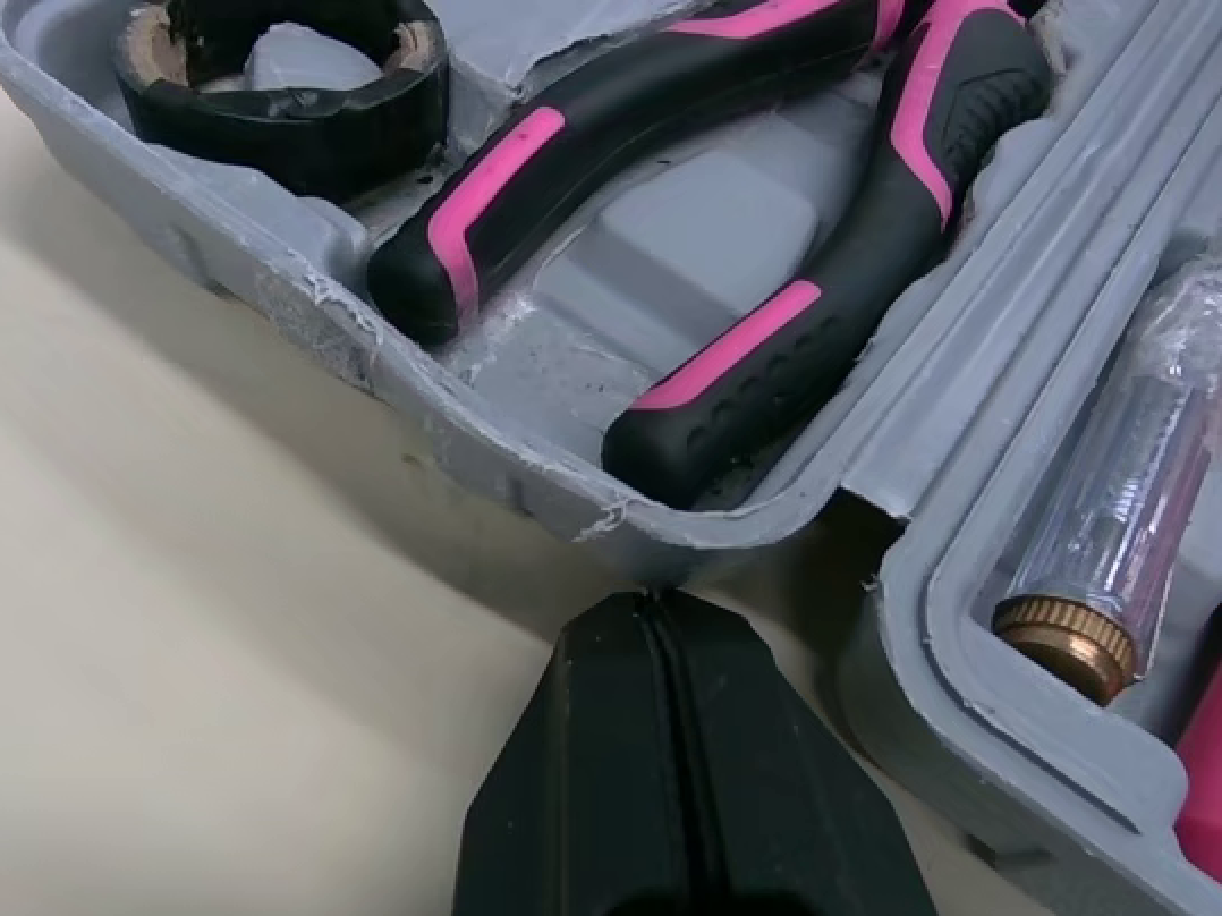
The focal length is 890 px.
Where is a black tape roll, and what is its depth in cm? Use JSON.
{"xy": [286, 69], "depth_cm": 11.4}
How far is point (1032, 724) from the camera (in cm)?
7.9
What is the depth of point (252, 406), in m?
0.11
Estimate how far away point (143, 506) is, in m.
0.10
